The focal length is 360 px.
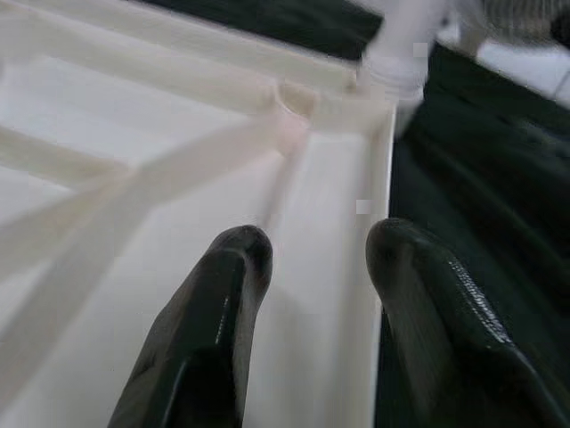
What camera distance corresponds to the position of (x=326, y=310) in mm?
136

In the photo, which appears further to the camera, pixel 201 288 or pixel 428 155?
pixel 428 155

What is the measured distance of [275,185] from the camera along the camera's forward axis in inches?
7.36

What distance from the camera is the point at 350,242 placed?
0.529 ft

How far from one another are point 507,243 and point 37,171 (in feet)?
0.839

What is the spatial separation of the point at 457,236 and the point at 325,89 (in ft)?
0.398

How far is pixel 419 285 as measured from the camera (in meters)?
0.069

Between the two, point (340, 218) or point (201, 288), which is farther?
point (340, 218)

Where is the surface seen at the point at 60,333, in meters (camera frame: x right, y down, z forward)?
(-0.074, 0.039, 0.115)

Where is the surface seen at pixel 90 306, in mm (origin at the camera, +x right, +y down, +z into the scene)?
(-70, 32, 124)

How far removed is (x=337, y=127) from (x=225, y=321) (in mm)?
187

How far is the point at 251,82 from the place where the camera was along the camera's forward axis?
0.726 feet

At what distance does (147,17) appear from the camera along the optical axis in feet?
0.718

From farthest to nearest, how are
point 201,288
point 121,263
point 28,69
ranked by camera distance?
point 28,69, point 121,263, point 201,288

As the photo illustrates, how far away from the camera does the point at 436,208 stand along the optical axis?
8.63 inches

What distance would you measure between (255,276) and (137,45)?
208mm

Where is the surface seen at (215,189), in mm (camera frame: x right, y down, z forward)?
(-35, -13, 173)

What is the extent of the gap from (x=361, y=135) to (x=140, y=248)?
6.04 inches

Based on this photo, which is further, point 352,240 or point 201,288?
point 352,240

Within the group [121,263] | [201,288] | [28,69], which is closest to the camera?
[201,288]

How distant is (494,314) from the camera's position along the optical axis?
61 mm

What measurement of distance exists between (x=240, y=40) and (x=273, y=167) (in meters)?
0.088

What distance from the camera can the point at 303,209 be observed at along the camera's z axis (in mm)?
178
